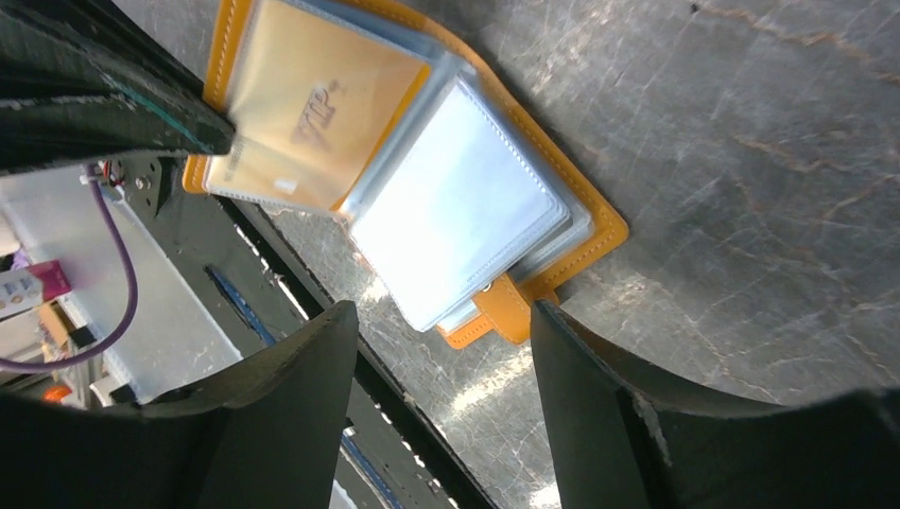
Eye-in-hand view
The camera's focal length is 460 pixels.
The range from the camera to the wallet at (388, 140) is 17.6 centimeters.
Along the gripper's pointing direction, the gold card at (323, 87) lies ahead of the fingertips by 5.7 centimeters.
The left/right gap between the gripper fingers and the gold card at (323, 87) measures 4.0 centimeters to the left.
The TCP must translate sideways to align with the wallet at (388, 140), by 2.2 centimeters to the left.
